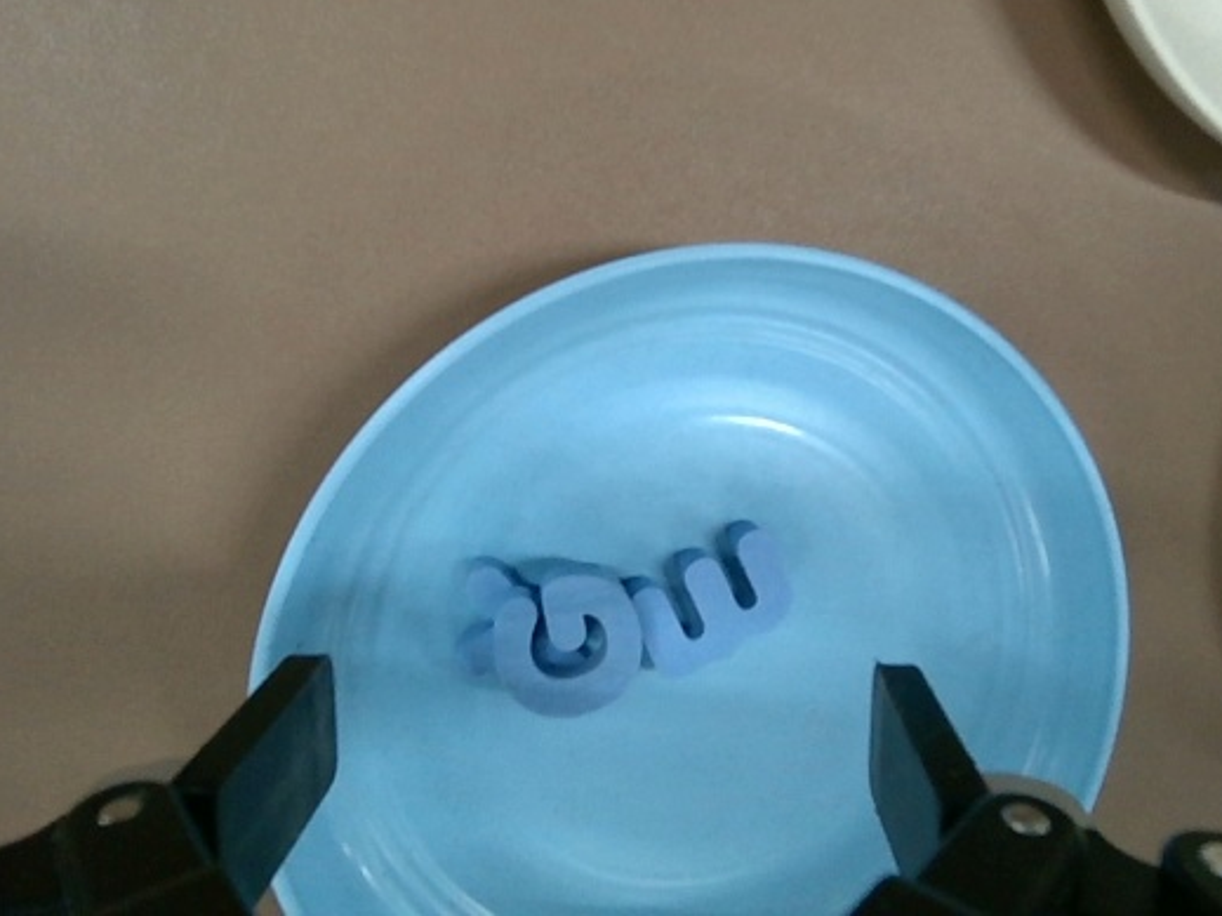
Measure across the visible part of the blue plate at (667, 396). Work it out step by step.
Actual span ≈ 18.8 cm
Edges: (276, 580), (1124, 580)
Span in pixels = 1124 - 276 = 848 px
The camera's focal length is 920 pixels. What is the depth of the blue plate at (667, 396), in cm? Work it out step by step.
Distance = focal length · actual span / span in pixels = 920 · 18.8 / 848 = 20.4 cm
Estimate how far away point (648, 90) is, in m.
0.204
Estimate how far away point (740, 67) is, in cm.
20.8
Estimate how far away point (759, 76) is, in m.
0.209
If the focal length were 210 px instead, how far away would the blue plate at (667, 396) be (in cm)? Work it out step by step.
Distance = focal length · actual span / span in pixels = 210 · 18.8 / 848 = 4.7 cm
